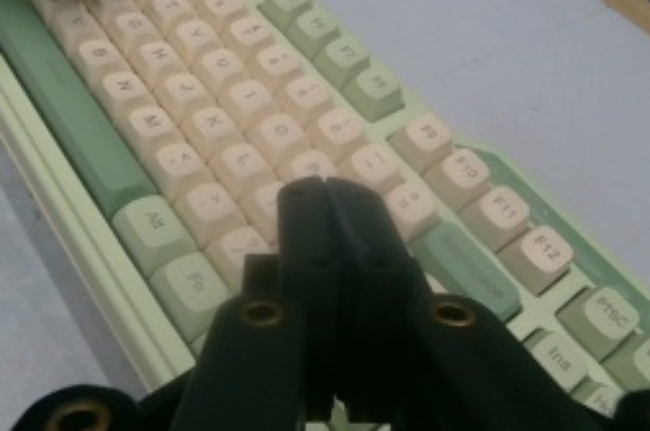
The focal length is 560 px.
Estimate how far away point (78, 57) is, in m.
0.201
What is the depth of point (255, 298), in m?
0.076
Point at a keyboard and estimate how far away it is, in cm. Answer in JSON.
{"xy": [178, 88], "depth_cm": 19.9}
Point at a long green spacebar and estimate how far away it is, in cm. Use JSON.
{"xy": [114, 178], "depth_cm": 17.3}
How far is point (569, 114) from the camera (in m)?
0.297
